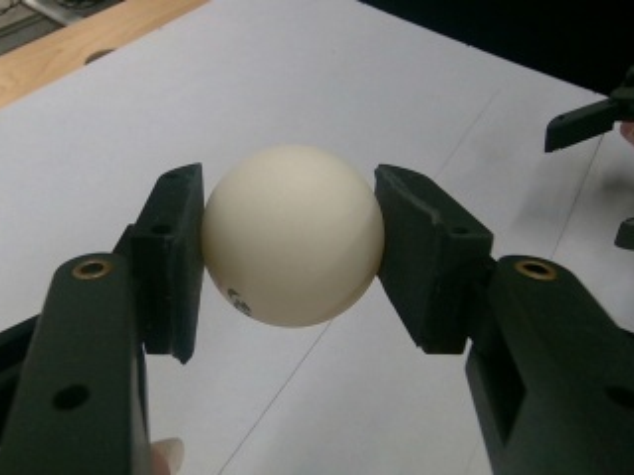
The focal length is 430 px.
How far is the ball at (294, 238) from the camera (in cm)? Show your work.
Physical size ~ 4.4 cm
Edge pixels: (229, 173), (355, 299)
Size in pixels = sqrt((355 - 229)**2 + (299 - 173)**2) = 178 px
Depth = focal length * physical size / size in pixels = 430 * 4.4 / 178 = 10.6 cm
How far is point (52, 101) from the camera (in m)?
0.345
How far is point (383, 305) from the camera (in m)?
0.255
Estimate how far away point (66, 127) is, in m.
0.328
